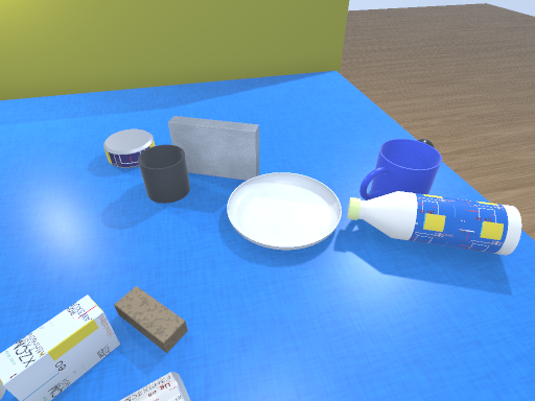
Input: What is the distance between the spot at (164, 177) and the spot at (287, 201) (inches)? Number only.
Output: 7
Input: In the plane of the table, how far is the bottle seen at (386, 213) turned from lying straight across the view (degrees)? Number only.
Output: 12
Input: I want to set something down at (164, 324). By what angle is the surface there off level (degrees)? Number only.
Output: 0
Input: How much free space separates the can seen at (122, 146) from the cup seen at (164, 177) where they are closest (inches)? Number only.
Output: 2
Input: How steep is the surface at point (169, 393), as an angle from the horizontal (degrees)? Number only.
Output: 14
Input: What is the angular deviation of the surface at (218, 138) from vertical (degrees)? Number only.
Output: 0
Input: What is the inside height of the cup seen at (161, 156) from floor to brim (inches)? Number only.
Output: 2
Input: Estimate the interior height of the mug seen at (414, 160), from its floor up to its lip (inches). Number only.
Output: 3
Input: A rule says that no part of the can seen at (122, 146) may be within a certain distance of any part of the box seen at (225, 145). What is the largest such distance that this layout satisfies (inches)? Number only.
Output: 2
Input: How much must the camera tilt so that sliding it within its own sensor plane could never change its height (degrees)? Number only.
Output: 50
